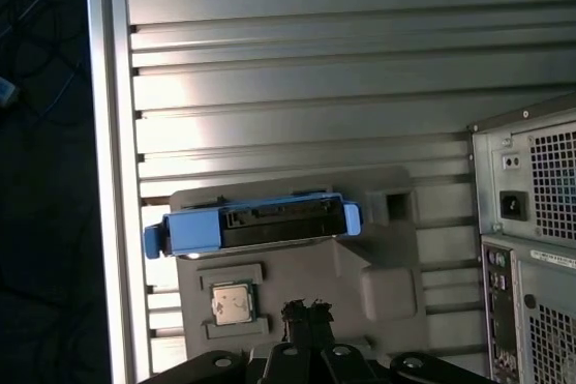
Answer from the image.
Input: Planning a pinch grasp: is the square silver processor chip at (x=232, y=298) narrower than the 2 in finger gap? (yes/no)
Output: Yes
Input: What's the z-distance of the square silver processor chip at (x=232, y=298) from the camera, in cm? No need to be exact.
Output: I'd say 35 cm.
